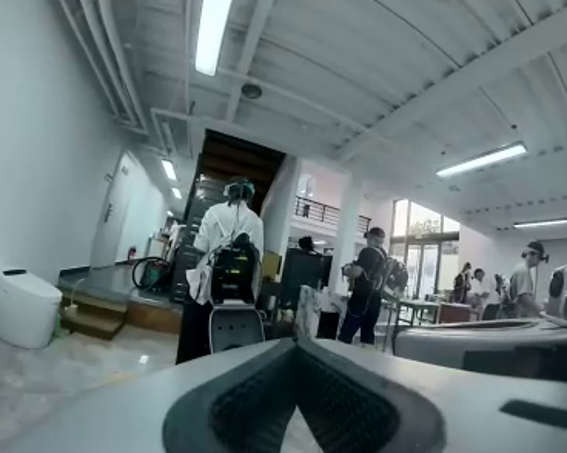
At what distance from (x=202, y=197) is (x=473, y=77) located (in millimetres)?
3210

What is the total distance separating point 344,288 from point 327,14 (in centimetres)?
315.1

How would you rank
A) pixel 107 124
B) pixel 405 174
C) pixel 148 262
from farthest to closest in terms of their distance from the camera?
pixel 405 174, pixel 148 262, pixel 107 124

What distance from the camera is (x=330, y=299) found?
2624mm

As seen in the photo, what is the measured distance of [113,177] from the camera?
3.245m

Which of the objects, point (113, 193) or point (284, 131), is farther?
point (113, 193)

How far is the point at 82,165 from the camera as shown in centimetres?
227.1

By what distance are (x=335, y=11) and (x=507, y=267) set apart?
22.234 feet

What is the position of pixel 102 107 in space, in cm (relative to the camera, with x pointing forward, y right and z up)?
(229.7, -225.8, 147.6)

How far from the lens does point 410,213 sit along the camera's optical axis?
5.358 meters

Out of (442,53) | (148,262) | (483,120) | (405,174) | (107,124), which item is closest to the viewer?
(442,53)

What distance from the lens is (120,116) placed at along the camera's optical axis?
8.745ft

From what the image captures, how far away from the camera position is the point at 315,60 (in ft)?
6.105

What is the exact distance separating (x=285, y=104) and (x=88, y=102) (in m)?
2.271

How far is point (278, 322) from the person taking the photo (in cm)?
279.3

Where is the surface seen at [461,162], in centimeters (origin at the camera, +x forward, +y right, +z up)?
(231.6, 213.0, 77.2)

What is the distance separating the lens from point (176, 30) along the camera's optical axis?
5.391 ft

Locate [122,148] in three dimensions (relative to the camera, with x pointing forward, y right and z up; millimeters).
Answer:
(3302, -2647, 1271)

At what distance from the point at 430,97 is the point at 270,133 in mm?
1968

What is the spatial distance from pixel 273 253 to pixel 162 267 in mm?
1652

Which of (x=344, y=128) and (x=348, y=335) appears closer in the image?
(x=348, y=335)

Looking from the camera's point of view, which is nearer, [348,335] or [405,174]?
[348,335]

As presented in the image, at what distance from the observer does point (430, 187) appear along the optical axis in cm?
385.8
